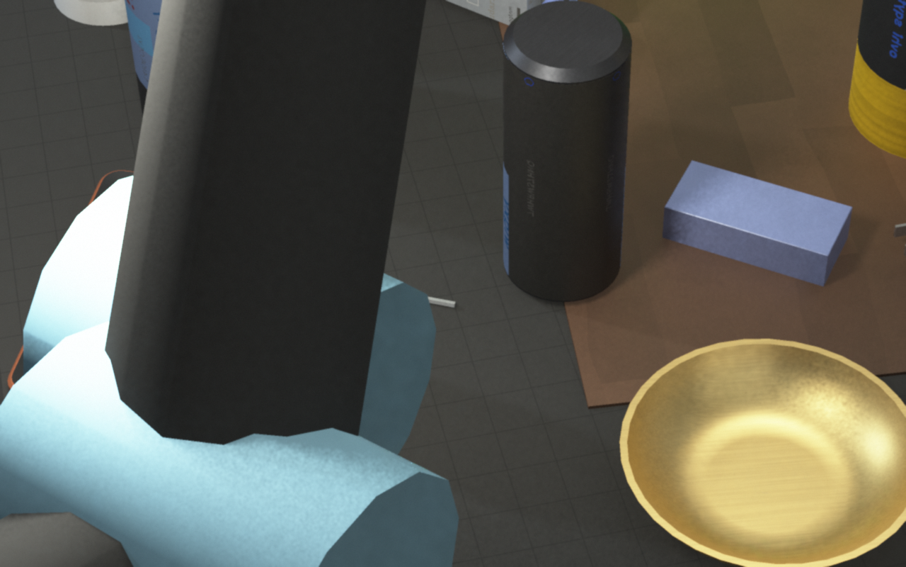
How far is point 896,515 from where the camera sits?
0.868 m

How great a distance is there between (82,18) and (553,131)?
33.0 cm

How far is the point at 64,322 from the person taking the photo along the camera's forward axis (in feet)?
2.189

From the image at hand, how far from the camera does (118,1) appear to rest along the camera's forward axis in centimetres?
112.2

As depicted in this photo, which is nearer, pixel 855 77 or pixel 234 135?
pixel 234 135

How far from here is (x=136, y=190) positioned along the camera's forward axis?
1.812 ft

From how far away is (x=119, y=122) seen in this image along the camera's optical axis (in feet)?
3.535

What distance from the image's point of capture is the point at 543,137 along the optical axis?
0.911 metres

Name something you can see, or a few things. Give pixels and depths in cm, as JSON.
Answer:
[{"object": "can", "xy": [565, 149], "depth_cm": 91.3}]

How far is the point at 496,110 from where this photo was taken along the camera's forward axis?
3.540 ft

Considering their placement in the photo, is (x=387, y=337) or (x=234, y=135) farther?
(x=387, y=337)

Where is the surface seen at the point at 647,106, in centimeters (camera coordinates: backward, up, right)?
(-107.6, 8.6, 9.5)

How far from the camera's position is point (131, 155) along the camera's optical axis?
106.0 centimetres

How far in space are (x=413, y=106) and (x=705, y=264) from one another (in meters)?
0.176

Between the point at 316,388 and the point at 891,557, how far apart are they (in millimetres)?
410

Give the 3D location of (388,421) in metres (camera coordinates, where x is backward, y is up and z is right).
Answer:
(-0.695, -0.043, -0.020)

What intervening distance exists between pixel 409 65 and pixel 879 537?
37.6 cm

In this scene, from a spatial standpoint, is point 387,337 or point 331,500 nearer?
point 331,500
